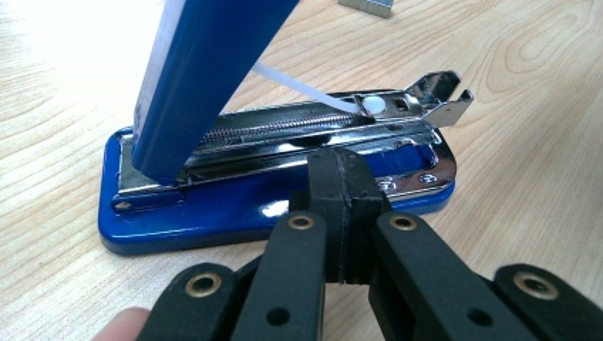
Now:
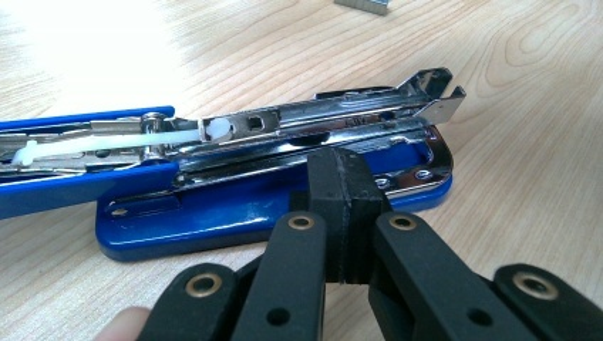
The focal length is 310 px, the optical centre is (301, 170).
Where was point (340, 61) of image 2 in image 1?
[344, 62]
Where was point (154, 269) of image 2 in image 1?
[156, 263]
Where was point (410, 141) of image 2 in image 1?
[415, 143]
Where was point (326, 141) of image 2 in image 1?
[331, 141]
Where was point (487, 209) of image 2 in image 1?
[486, 212]
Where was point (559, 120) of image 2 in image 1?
[557, 127]
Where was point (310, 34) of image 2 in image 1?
[314, 34]
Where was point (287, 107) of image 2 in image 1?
[294, 105]
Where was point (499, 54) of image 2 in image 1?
[500, 60]
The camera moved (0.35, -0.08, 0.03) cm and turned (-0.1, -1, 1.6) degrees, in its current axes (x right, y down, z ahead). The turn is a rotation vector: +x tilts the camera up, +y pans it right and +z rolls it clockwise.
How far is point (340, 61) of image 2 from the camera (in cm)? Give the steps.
In image 1: (344, 62)
Lens distortion: small
With the camera's turn undone = (344, 62) rotated by (0.1, 1, -1.6) degrees = (347, 60)
Shift in x = 347 - 340 = 7 px, too small to triangulate
Depth ≈ 17.5 cm
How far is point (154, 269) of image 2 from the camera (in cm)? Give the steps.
In image 1: (156, 263)
Lens distortion: small
With the camera's turn undone = (156, 263) rotated by (0.1, 1, -1.6) degrees = (165, 266)
Shift in x = 165 - 154 = 11 px
Pixels from centre = 165 - 301 = -136 px
Depth = (focal length · move right - pixels from centre · move ahead) / shift = (310 · 0.35 - (-136) · 0.03) / 11 = (108.5 - (-4.08)) / 11 = 112.58 / 11 = 10.2 cm
